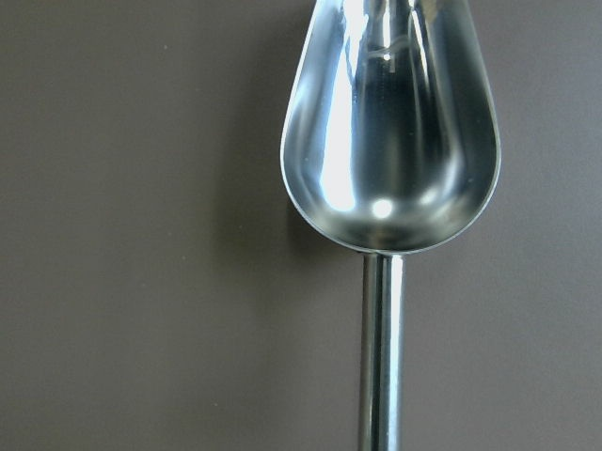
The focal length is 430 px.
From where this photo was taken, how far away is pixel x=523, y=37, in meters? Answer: 0.224 meters.
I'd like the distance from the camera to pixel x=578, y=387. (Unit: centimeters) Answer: 22.0 centimeters.
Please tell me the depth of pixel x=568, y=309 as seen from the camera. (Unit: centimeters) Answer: 22.1 centimeters.
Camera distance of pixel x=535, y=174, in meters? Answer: 0.223 meters.
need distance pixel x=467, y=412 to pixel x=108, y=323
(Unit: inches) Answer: 7.9 inches.
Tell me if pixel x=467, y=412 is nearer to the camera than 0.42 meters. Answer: Yes.
